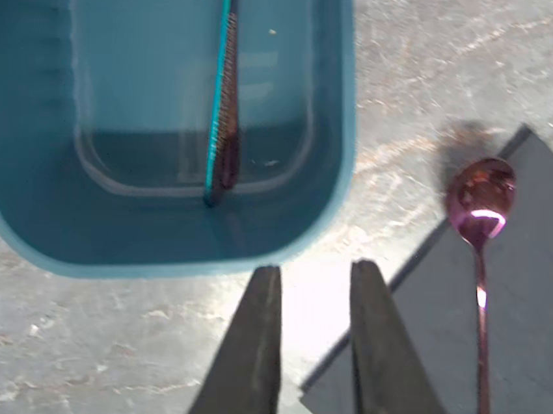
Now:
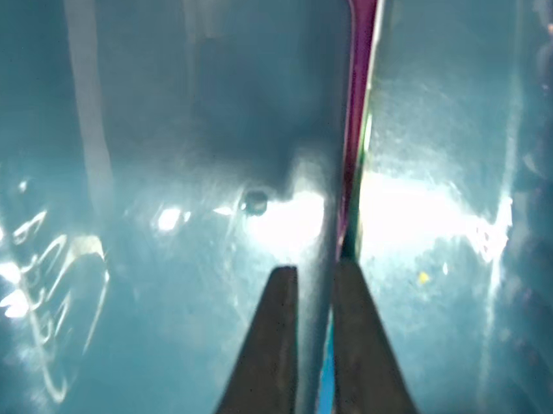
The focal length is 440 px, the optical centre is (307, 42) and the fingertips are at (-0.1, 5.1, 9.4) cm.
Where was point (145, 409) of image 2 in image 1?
[134, 114]
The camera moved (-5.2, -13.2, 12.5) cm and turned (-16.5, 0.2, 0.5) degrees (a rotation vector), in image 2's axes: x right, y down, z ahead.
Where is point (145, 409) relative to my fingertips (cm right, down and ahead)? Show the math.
Same point in image 1: (134, 114)
Lens distortion: small
With the camera's turn undone = (134, 114) rotated by (16.5, -0.2, -0.5) degrees = (133, -12)
Disparity in y = -12 - 409 = -421 px
Pixels from centre = -12 - 42 = -54 px
Depth = (focal length · move down - pixels from centre · move ahead) / disparity = (440 · (-13.2) - (-54) · 12.5) / (-421) = (-5808 - (-675)) / (-421) = -5133 / (-421) = 12.2 cm
Right of the camera ≈ -4.5 cm
Down from the camera ≈ 9.6 cm
From the fingertips = (right, down, depth) - fingertips = (-4.5, 9.6, 12.2) - (-0.1, 5.1, 9.4) = (-4.4, 4.5, 2.8) cm
Between the fingers? no
